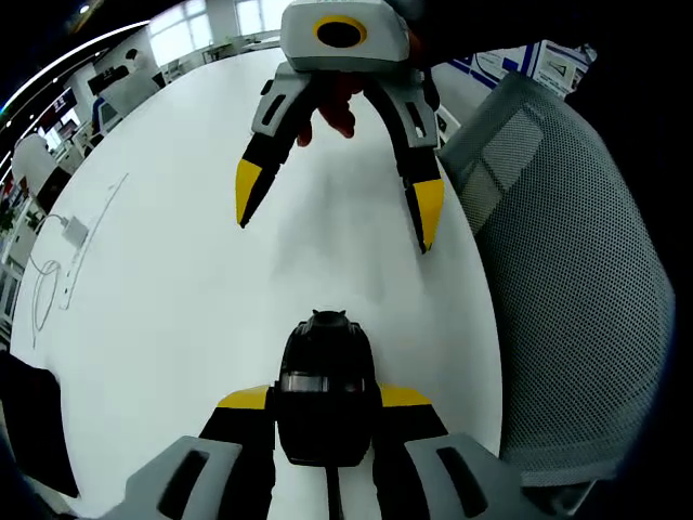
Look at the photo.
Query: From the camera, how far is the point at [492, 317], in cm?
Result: ~18.1 centimeters
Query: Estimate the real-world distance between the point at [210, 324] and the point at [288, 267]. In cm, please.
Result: ~8.7 centimeters
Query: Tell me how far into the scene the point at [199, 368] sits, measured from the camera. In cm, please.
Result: ~16.0 centimeters
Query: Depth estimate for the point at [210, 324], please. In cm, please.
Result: ~17.8 centimeters
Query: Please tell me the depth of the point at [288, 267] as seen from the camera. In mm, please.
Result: ~203 millimeters
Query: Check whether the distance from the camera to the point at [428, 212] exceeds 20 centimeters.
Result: no
